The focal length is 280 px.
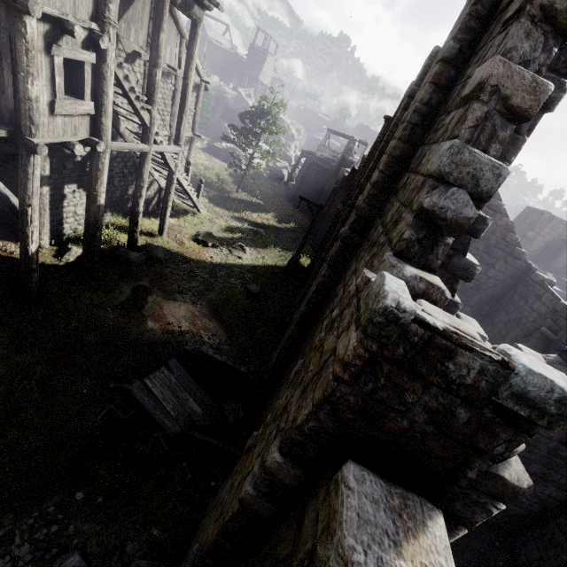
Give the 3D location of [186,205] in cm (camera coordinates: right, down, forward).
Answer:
(-681, -544, 1991)

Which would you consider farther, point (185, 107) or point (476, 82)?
point (185, 107)

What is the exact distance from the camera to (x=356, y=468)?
1964 millimetres

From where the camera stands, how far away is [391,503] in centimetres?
186

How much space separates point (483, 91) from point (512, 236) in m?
14.1

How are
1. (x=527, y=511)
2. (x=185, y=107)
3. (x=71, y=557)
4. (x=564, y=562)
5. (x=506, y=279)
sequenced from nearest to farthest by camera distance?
(x=71, y=557), (x=564, y=562), (x=527, y=511), (x=185, y=107), (x=506, y=279)

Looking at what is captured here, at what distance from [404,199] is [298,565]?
4.43m

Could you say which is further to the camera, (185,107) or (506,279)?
(506,279)

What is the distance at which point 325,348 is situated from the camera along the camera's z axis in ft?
8.86

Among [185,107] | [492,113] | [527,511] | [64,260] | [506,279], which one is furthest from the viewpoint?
[506,279]

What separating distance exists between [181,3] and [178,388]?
42.3ft

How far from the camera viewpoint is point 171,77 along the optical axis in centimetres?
1413

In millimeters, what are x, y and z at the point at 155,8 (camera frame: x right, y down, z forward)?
(-4163, -8945, 9219)

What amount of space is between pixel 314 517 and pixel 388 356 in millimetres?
1368

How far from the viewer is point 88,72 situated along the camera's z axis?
7.96 m

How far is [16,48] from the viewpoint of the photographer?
20.8ft

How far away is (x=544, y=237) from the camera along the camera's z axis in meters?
28.0

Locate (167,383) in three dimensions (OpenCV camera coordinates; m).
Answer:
(-3.38, 2.91, 8.28)

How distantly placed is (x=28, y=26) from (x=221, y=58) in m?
53.0

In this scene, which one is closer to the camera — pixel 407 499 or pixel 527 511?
pixel 407 499

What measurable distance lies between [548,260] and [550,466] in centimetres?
3332

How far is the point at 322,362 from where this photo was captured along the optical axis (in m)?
2.55

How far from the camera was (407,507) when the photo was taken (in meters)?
1.89
